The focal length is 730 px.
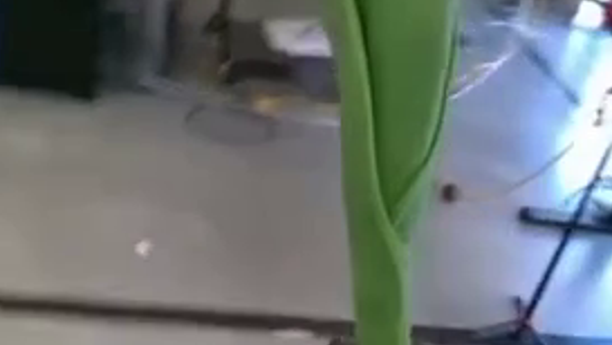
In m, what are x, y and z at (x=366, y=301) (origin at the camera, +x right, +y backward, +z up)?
(0.008, -0.096, -0.017)

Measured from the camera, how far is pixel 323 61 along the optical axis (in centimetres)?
315.9

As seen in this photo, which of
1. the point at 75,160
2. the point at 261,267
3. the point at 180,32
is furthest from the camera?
the point at 180,32

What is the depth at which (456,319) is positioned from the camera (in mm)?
2040

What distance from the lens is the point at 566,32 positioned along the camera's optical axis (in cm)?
429.1

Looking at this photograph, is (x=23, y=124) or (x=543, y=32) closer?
(x=23, y=124)

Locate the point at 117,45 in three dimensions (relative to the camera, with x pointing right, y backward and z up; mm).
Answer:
(-735, -2909, 488)

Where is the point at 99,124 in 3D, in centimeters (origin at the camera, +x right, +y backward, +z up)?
(-72.1, -257.9, 16.4)

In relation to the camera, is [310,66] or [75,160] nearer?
[75,160]

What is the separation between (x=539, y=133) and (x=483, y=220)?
87.5 cm

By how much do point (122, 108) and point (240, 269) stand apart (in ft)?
3.16

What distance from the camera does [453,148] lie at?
2943 millimetres

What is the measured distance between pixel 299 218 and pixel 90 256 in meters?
0.67

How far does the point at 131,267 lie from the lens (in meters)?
1.95

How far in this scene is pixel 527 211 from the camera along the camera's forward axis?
262.7 centimetres

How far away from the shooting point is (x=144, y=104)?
2758 mm

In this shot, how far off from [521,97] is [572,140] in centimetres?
37.5

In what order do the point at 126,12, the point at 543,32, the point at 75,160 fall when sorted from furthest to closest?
the point at 543,32
the point at 126,12
the point at 75,160

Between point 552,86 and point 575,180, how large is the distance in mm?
941

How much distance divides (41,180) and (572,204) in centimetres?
187.1

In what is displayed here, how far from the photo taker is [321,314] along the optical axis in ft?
6.37

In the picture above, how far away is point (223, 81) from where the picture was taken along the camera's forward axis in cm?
305.8

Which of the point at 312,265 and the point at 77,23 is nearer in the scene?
the point at 312,265
